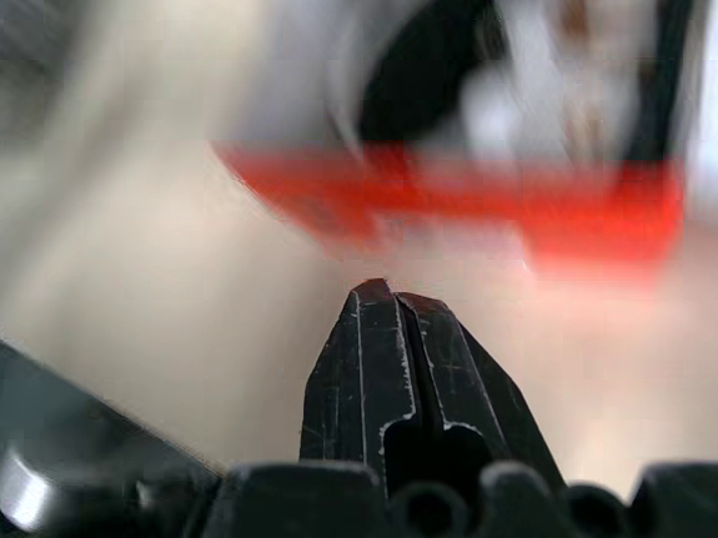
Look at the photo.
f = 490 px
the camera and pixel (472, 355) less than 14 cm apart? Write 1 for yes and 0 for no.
1
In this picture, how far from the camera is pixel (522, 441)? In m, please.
0.061 m
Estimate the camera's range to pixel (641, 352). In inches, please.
6.5 in
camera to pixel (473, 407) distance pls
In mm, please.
63 mm
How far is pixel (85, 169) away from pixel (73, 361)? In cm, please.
13.3 cm
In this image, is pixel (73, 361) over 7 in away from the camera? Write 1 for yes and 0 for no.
1
